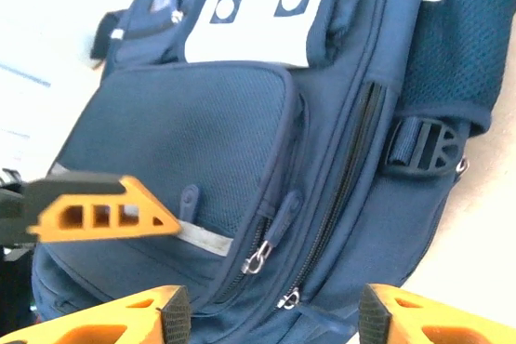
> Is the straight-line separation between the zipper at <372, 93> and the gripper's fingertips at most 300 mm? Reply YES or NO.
YES.
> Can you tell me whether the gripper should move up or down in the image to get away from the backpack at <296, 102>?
Down.
